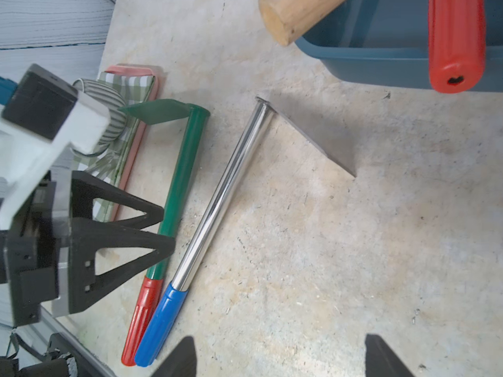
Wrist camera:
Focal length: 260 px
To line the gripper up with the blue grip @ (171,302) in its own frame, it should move 13.9cm to the left and 17.4cm down.
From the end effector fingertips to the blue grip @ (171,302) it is 28.0cm.
